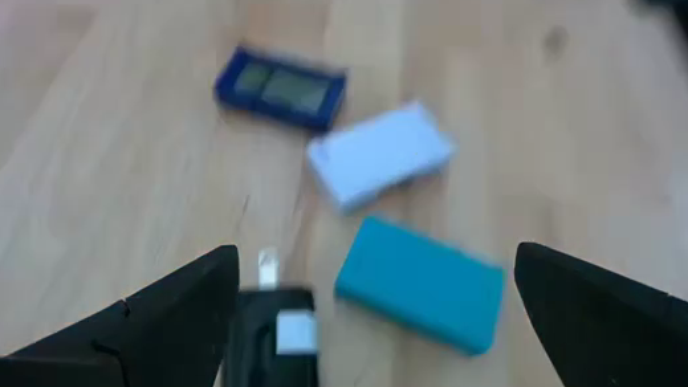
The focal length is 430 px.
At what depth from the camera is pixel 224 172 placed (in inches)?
8.14

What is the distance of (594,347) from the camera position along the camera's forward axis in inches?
3.19

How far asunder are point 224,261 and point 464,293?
0.109m

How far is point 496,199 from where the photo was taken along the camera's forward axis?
0.692 ft

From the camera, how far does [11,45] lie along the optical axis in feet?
0.777

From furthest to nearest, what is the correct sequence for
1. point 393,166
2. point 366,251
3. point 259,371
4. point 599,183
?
point 599,183 > point 393,166 > point 366,251 > point 259,371

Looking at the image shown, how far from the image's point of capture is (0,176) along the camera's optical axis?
19.6 cm

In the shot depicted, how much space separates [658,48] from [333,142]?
0.232m

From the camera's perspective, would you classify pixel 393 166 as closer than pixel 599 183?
Yes

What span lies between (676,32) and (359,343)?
0.298m

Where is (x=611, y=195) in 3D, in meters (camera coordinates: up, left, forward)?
(-0.001, -0.135, 0.217)

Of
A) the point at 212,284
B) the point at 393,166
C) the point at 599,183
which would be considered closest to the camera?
the point at 212,284

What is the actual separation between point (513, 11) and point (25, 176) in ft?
0.983

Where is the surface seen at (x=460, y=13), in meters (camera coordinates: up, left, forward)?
(0.118, -0.076, 0.279)

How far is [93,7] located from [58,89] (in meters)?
0.068

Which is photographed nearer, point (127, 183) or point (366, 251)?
point (366, 251)

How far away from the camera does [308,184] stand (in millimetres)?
207

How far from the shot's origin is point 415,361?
0.562 feet

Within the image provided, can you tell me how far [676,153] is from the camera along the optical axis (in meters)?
0.235

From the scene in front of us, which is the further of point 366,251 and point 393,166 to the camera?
point 393,166

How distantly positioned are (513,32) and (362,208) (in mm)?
166

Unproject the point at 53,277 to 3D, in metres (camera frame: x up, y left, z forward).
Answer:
(-0.035, 0.121, 0.176)

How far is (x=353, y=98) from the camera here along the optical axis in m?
0.236
